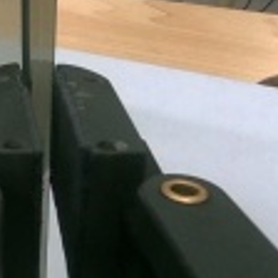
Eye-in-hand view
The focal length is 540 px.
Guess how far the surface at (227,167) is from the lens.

around 25.4 centimeters

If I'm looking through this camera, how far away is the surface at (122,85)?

around 29.2 centimeters

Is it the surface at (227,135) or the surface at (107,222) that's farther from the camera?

the surface at (227,135)

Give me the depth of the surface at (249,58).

around 34.8 centimeters

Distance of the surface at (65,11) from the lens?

around 38.3 centimeters

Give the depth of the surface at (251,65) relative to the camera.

around 34.3 centimeters

